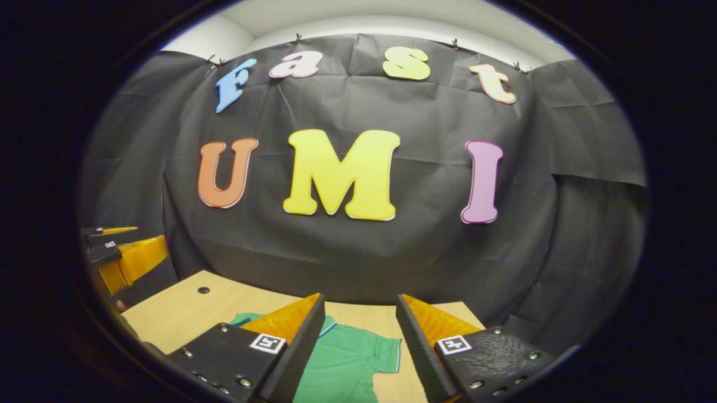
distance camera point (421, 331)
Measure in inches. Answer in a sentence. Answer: The distance from the camera to point (421, 331) is 3.0 in.
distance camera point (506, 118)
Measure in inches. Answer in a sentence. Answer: The distance from the camera to point (506, 118) is 22.1 in.
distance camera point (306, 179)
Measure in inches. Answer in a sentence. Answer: The distance from the camera to point (306, 179) is 22.9 in.
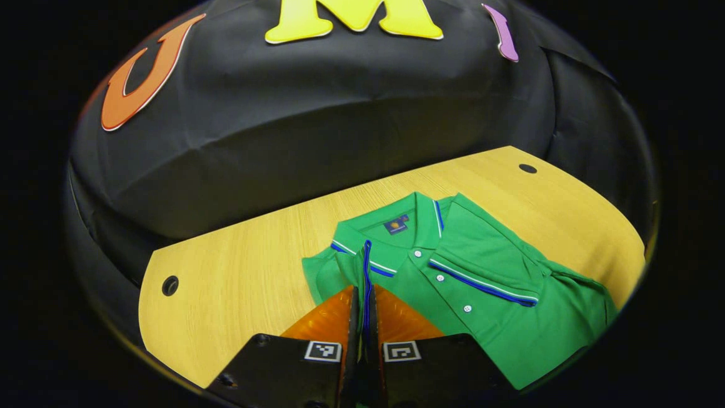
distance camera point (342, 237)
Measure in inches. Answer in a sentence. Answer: The distance from the camera to point (342, 237) is 10.1 in.
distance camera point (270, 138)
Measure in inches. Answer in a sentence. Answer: The distance from the camera to point (270, 138) is 10.8 in.
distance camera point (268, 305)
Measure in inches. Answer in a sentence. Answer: The distance from the camera to point (268, 305) is 7.1 in.
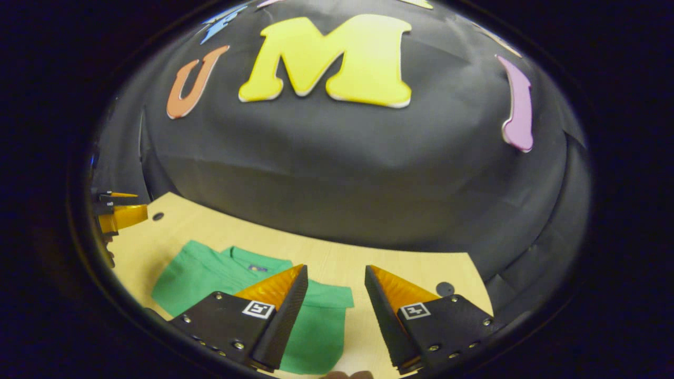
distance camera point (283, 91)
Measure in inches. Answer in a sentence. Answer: The distance from the camera to point (283, 91) is 10.1 in.
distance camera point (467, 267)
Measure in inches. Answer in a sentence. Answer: The distance from the camera to point (467, 267) is 12.6 in.
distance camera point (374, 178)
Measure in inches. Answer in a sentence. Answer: The distance from the camera to point (374, 178) is 12.2 in.
